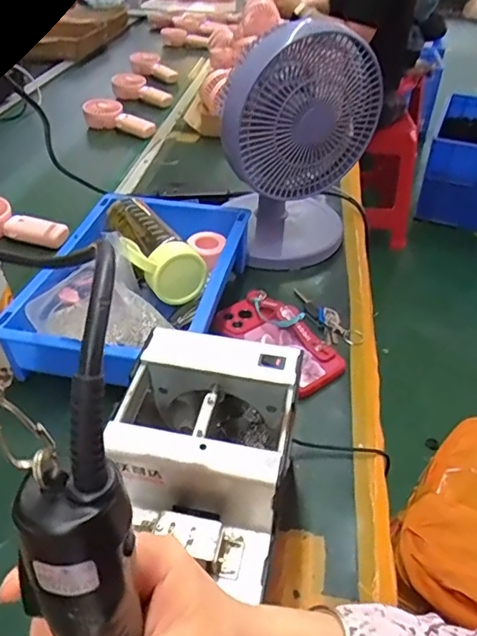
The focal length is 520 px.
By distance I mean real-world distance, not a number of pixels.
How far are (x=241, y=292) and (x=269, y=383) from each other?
0.34 meters

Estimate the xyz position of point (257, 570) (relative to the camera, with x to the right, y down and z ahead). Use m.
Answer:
(0.013, 0.169, 0.352)

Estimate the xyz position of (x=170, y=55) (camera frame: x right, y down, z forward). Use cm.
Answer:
(-21.5, -83.0, 165.7)

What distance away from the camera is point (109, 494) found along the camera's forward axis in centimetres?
18.1

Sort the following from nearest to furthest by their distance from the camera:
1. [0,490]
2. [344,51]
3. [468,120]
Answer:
[0,490] < [344,51] < [468,120]

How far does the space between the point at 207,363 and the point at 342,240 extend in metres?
0.43

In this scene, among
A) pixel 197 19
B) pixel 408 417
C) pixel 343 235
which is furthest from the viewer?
pixel 197 19

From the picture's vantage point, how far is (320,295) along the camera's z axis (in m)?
0.73

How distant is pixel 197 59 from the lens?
1.63m

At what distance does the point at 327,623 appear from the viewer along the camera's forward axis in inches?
12.26

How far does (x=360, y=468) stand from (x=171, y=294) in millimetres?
274

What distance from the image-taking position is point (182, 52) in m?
1.66

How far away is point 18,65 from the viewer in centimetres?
128.1

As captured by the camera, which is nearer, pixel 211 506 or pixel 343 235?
pixel 211 506

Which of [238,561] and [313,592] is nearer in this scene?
[238,561]

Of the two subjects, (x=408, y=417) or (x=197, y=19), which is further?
(x=197, y=19)

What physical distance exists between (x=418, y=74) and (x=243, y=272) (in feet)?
5.99

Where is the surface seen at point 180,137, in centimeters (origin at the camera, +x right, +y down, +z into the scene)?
(-12.1, -37.7, 109.1)

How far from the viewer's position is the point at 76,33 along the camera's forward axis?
1485mm

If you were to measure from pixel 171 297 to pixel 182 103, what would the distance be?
2.483 ft

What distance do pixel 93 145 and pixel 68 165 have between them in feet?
0.23

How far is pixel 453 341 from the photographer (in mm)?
1758

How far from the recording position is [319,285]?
743mm
